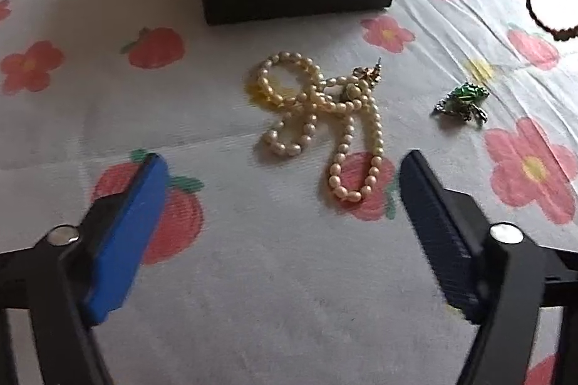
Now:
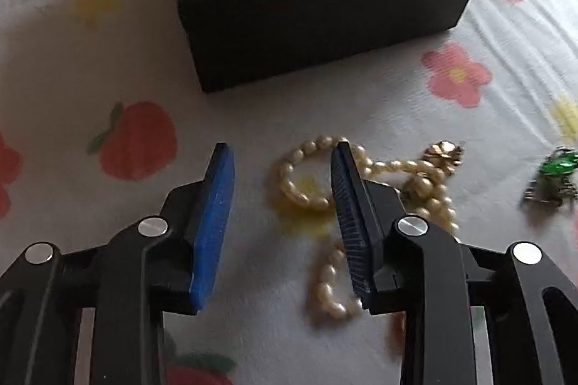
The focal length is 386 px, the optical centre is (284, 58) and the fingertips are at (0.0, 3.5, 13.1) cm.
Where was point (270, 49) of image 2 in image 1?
out of view
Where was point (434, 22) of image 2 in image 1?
out of view
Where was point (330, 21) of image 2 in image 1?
out of view
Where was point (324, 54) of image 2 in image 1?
[291, 8]
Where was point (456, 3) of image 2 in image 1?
out of view
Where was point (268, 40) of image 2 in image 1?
out of view
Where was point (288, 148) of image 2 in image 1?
[261, 59]
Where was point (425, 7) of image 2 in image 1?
out of view
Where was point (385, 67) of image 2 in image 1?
[334, 24]
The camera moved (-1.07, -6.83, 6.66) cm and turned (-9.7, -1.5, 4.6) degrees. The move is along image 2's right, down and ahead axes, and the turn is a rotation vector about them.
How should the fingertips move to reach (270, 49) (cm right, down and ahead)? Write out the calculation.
Same point in image 1: out of view, so can't triangulate
Depth by eye ≈ 14.4 cm
Right of the camera = (x - centre x) · depth / focal length = (270 - 284) · 14.4 / 386 = -0.5 cm
Down from the camera = (y - centre y) · depth / focal length = (49 - 58) · 14.4 / 386 = -0.3 cm
From the fingertips = (right, down, depth) - fingertips = (-0.5, -0.3, 14.4) - (0.0, 3.5, 13.1) = (-0.5, -3.8, 1.3) cm
Between the fingers? no
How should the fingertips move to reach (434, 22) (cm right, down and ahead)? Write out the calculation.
Same point in image 1: out of view, so can't triangulate
Depth by eye ≈ 16.8 cm
Right of the camera ≈ 6.9 cm
Down from the camera ≈ -1.7 cm
From the fingertips = (right, down, depth) - fingertips = (6.9, -1.7, 16.8) - (0.0, 3.5, 13.1) = (6.9, -5.2, 3.7) cm
Between the fingers? no
